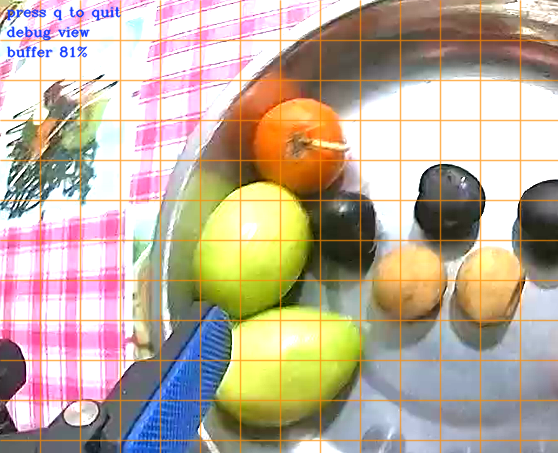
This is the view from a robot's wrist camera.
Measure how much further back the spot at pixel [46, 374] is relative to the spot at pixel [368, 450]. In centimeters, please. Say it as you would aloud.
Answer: Six centimetres
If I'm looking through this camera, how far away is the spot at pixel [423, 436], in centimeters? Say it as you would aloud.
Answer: Seventeen centimetres
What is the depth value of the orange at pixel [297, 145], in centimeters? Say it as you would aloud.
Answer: Eighteen centimetres
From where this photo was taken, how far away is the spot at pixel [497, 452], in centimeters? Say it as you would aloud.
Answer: Sixteen centimetres
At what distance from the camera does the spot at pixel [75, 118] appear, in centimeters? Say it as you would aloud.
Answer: Twenty-seven centimetres
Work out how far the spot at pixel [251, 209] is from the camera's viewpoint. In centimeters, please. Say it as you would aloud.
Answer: Eighteen centimetres
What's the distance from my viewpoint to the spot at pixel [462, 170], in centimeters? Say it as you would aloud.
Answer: Seventeen centimetres
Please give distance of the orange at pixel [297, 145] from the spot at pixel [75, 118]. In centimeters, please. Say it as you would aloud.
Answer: Sixteen centimetres
